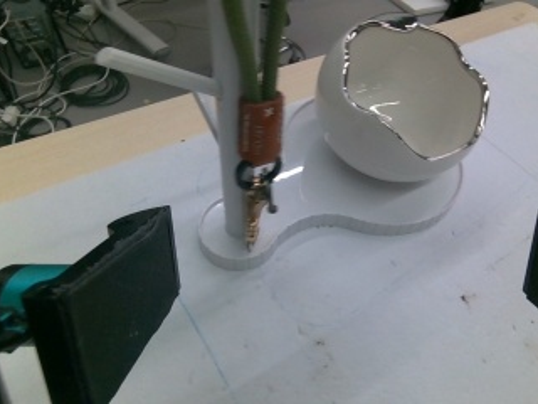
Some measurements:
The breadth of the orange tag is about 2 cm.
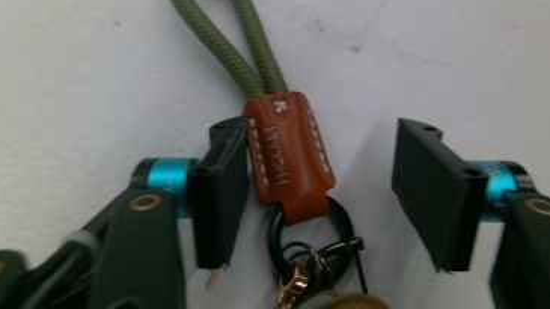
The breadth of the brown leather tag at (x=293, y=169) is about 2 cm.
